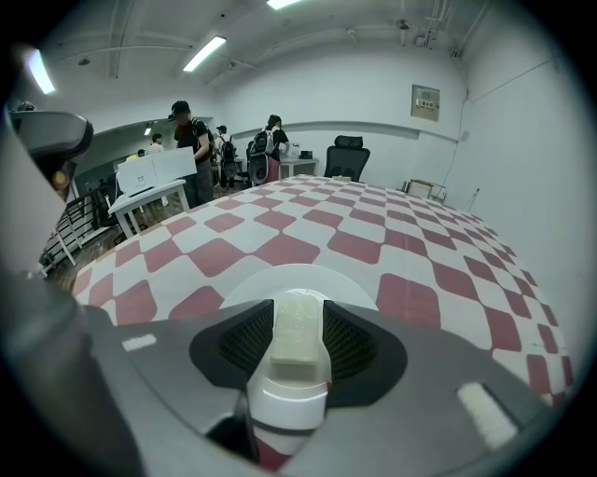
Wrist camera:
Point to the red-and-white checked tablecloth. 392,251
